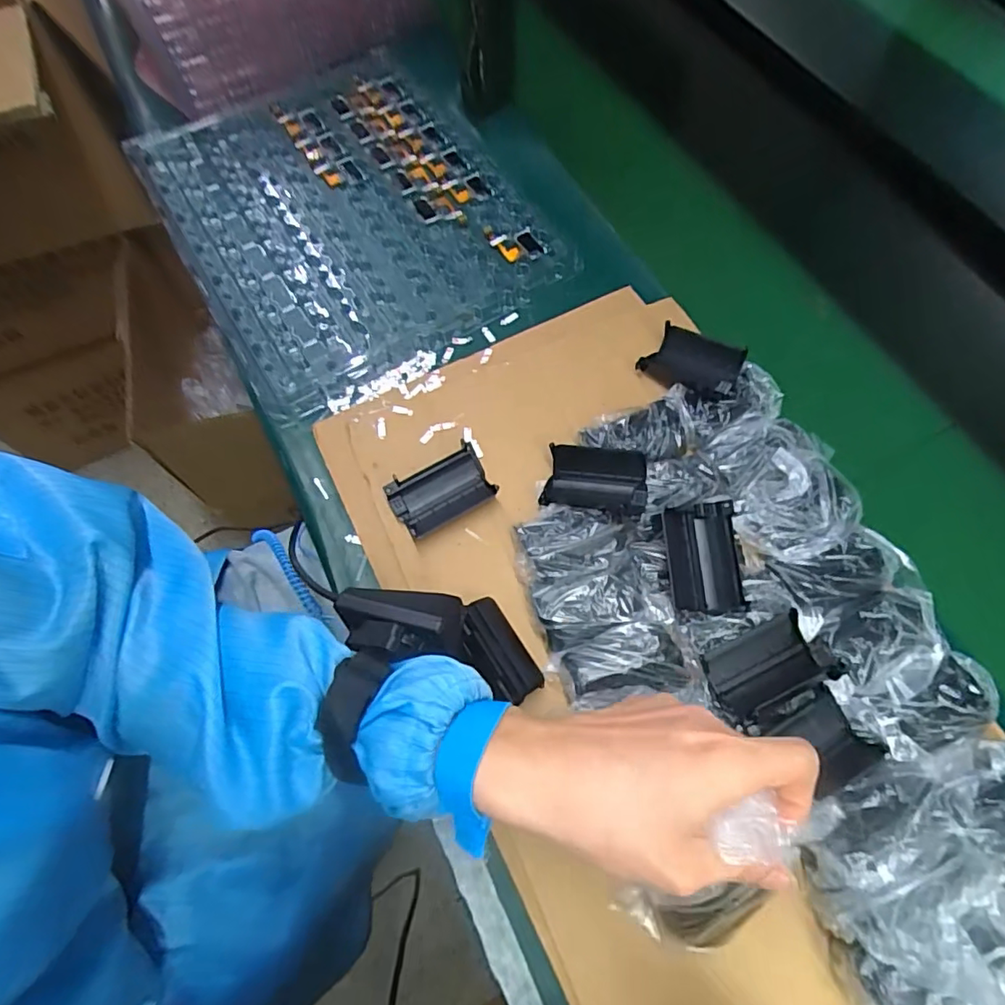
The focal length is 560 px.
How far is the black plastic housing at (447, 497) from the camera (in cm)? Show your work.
Edges: (393, 515), (481, 464)
Physical size ≈ 7.3 cm
Size in the image = √((481 - 393)² + (515 - 464)²) = 102 px
Depth = focal length × physical size / size in the image = 560 × 7.3 / 102 = 40.1 cm
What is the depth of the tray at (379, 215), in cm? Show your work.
Edges: (239, 372), (542, 214)
Physical size ≈ 32.4 cm
Size in the image = √((542 - 239)² + (372 - 214)²) = 342 px
Depth = focal length × physical size / size in the image = 560 × 32.4 / 342 = 53.1 cm
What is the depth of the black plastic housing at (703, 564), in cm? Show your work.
Edges: (695, 502), (710, 615)
Physical size ≈ 7.4 cm
Size in the image = √((710 - 695)² + (615 - 502)²) = 114 px
Depth = focal length × physical size / size in the image = 560 × 7.4 / 114 = 36.4 cm
